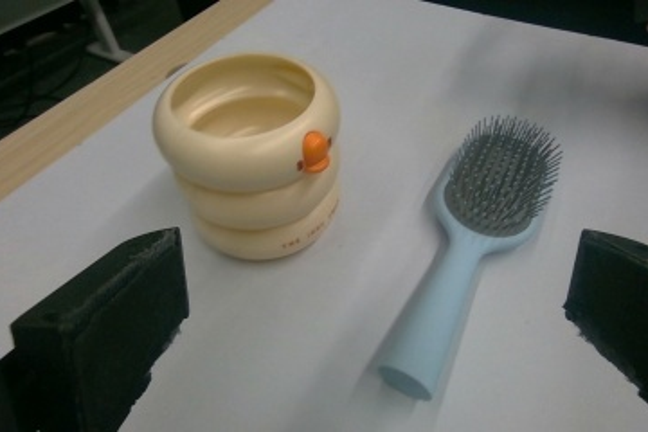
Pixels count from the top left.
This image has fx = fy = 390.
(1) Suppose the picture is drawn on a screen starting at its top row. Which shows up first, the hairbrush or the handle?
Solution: the hairbrush
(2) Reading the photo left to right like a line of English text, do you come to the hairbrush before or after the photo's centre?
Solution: after
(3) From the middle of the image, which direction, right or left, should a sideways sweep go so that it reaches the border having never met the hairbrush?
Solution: left
